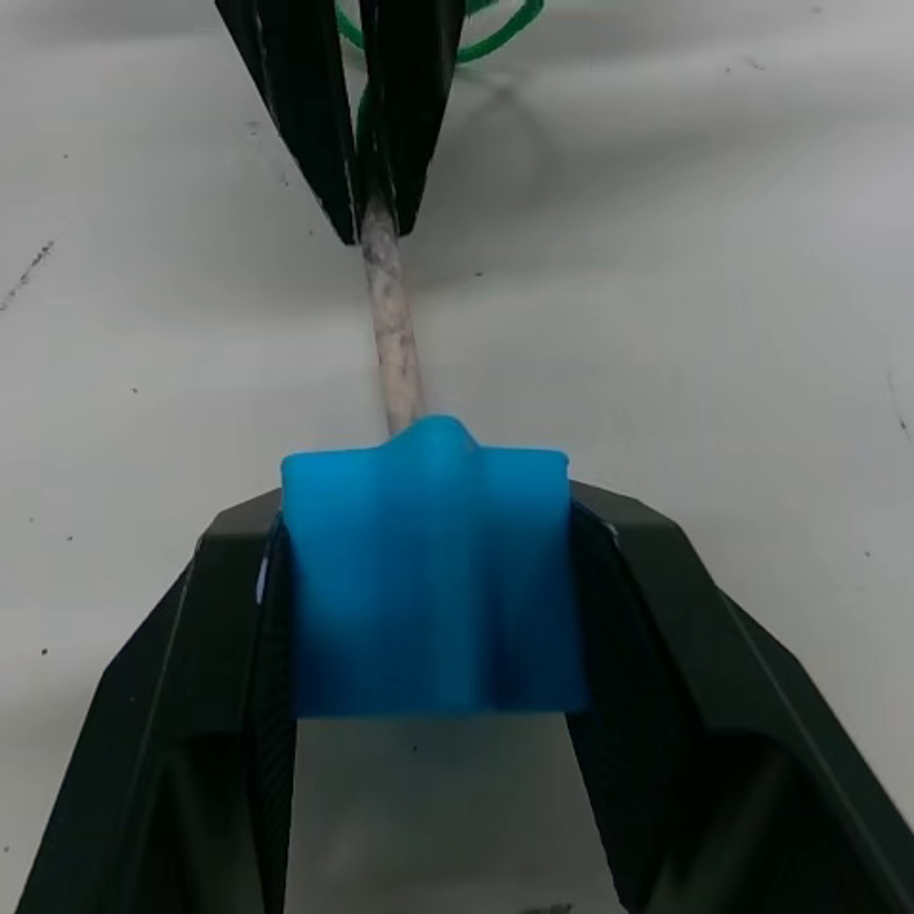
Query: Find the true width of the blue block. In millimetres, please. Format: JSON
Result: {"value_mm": 30}
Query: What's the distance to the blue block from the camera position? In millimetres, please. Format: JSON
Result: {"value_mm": 76}
